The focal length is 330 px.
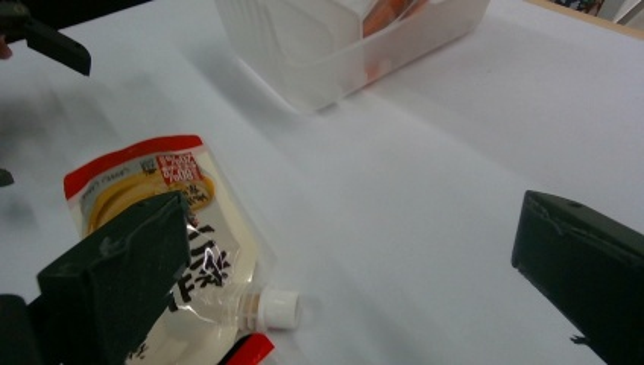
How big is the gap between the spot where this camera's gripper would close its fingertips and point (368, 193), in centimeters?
9.8

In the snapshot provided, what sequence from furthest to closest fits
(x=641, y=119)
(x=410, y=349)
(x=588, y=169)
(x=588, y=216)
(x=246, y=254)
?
1. (x=641, y=119)
2. (x=588, y=169)
3. (x=246, y=254)
4. (x=410, y=349)
5. (x=588, y=216)

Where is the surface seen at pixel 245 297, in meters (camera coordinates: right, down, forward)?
(-0.036, 0.055, 0.159)

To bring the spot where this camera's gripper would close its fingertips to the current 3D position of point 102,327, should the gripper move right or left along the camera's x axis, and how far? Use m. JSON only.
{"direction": "left", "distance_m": 0.047}

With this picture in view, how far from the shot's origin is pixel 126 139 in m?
0.25

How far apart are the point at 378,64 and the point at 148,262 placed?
9.05 inches

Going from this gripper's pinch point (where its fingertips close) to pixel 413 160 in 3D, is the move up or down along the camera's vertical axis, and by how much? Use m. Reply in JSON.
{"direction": "up", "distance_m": 0.024}

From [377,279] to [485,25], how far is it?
0.28 meters

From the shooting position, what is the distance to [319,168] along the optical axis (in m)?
0.22

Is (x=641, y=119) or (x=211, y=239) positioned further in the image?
(x=641, y=119)

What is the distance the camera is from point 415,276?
0.17 metres

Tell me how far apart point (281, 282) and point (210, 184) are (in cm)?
8.0

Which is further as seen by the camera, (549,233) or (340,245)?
(340,245)

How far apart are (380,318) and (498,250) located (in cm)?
7.6

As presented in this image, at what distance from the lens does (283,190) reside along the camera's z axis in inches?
8.44

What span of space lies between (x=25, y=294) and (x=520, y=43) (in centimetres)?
41.2

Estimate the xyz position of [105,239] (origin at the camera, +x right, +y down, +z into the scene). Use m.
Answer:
(-0.042, 0.011, 0.064)

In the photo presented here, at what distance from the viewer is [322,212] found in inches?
7.98

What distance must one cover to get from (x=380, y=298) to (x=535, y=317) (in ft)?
0.24

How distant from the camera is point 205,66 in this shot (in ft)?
1.00

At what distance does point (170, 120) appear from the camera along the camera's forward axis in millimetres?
262

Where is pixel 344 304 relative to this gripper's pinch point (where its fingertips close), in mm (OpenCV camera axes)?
(3, 53, 55)

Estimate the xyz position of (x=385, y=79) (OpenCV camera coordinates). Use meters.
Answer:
(0.054, -0.087, 0.276)

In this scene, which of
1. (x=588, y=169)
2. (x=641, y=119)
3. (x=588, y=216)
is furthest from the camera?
(x=641, y=119)

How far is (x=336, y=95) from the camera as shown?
0.25m

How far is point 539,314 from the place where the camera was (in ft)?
0.52
